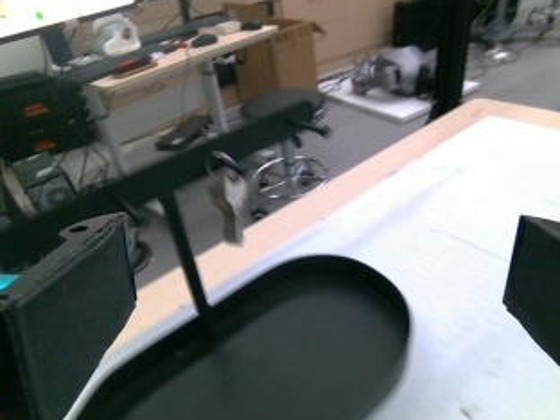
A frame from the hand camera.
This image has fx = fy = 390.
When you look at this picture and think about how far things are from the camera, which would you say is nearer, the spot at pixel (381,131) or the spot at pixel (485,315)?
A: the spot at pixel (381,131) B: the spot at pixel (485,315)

B

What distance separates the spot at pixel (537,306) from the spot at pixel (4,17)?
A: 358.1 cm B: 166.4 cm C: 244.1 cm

B

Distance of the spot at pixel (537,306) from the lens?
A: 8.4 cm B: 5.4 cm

A

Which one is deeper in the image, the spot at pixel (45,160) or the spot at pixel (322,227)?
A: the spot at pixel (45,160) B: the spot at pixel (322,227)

A

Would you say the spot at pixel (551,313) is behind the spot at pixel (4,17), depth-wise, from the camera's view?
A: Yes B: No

B

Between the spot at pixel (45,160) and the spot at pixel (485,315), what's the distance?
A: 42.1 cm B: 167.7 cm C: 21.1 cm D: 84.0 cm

B

